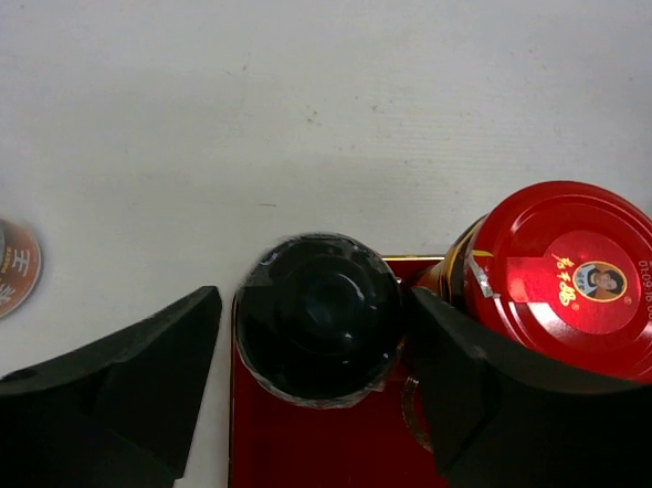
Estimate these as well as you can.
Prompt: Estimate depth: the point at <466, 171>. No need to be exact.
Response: The camera is 28 centimetres from the point at <466, 171>.

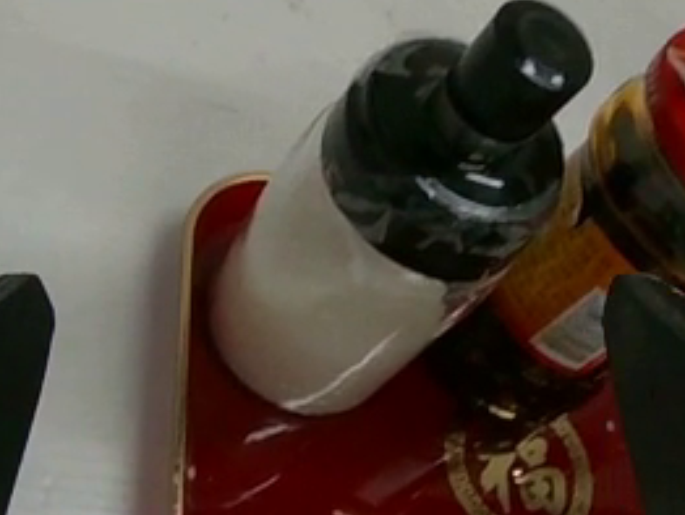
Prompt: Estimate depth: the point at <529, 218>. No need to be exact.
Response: The camera is 24 centimetres from the point at <529, 218>.

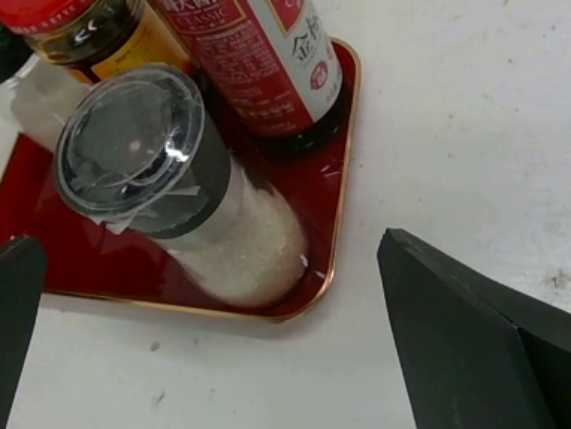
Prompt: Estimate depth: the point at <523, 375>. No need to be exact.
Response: The camera is 8 centimetres from the point at <523, 375>.

